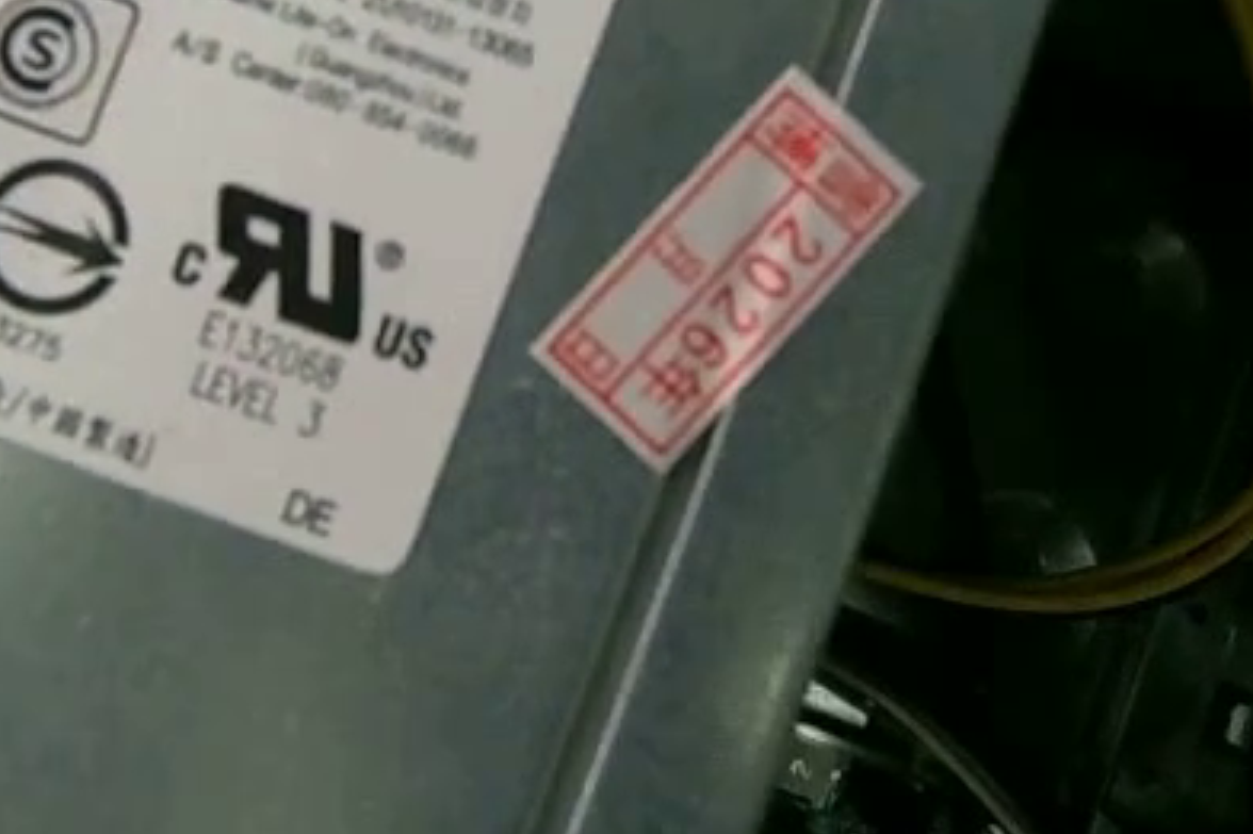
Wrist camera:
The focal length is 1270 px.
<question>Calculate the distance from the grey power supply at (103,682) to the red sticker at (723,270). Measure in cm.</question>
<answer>Roughly 2.8 cm</answer>
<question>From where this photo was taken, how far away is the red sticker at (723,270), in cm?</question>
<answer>Roughly 4.9 cm</answer>
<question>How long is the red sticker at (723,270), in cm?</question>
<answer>Roughly 1.5 cm</answer>
